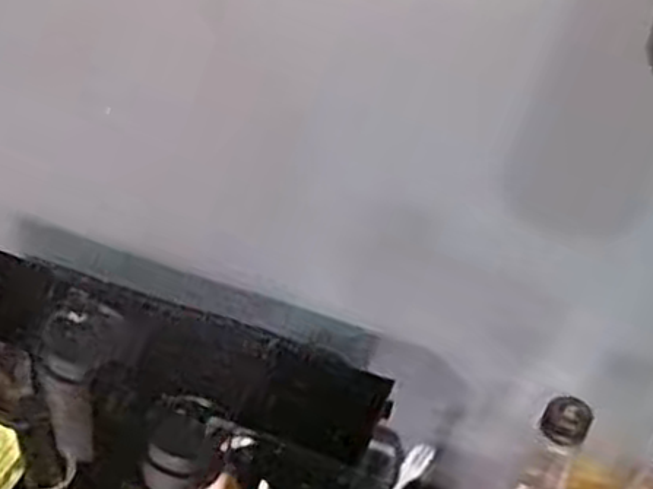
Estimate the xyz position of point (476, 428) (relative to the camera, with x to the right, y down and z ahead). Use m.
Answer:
(0.117, 0.151, 0.870)

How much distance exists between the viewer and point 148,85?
983 millimetres

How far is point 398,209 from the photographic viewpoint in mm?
833

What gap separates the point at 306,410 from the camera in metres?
0.877

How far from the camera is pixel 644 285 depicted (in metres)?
0.759

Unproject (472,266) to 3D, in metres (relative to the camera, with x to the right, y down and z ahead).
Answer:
(0.106, 0.018, 0.829)

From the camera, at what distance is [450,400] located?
0.872 m

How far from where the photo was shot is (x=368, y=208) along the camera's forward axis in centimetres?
84.1

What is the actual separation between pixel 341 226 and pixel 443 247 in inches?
3.19

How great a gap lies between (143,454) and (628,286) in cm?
38.6

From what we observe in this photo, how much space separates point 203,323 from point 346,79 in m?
0.228

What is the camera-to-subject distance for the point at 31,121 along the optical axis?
0.979 meters

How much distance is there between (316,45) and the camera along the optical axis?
786 mm

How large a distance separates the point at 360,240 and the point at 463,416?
16.8 centimetres

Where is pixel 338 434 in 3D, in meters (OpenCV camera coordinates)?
(0.007, 0.161, 0.878)

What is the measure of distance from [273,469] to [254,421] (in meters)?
0.044

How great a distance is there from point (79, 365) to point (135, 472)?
0.103 metres

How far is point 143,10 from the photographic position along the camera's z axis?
955 millimetres
